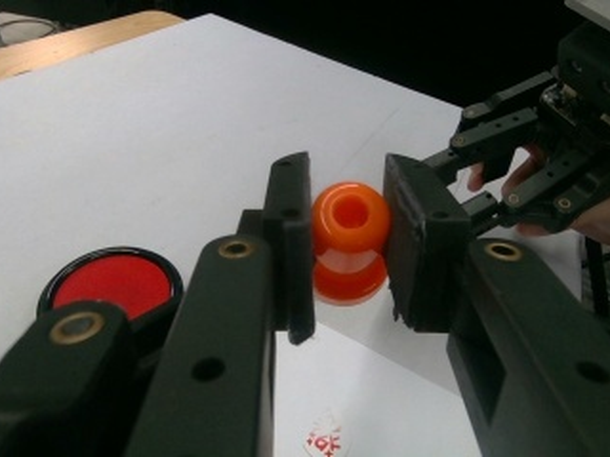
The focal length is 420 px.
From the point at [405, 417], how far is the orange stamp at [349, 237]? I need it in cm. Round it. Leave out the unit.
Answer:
15
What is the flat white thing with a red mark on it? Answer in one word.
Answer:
Paper
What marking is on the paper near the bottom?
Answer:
There is a small red stamped mark on the white paper.
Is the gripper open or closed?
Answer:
Closed on an object
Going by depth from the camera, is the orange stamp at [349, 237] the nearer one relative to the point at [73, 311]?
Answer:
No
